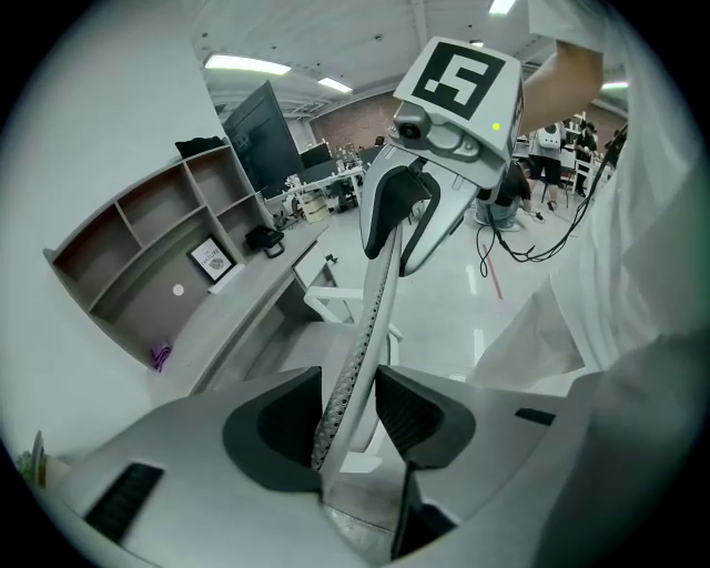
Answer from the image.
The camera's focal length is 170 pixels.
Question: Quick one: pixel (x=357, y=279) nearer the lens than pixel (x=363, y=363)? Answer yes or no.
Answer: No

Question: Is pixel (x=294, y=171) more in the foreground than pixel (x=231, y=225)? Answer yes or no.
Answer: No

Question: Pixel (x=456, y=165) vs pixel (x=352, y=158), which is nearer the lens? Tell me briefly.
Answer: Of pixel (x=352, y=158) and pixel (x=456, y=165), the one nearer the lens is pixel (x=456, y=165).

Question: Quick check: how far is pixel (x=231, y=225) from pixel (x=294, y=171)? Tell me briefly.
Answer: Taking depth into account, pixel (x=231, y=225) and pixel (x=294, y=171) are 62.6cm apart.

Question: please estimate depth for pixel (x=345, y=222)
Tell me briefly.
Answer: The camera sees pixel (x=345, y=222) at a depth of 274.7cm.

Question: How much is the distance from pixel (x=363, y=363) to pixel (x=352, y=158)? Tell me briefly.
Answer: distance from pixel (x=363, y=363) to pixel (x=352, y=158) is roughly 299.3cm

